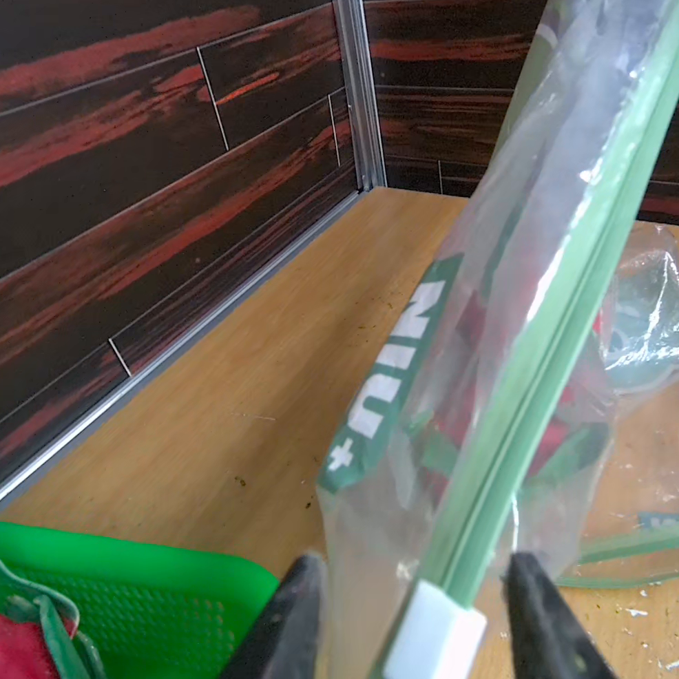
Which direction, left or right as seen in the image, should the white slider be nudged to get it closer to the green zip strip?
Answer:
Right.
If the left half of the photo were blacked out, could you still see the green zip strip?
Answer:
Yes.
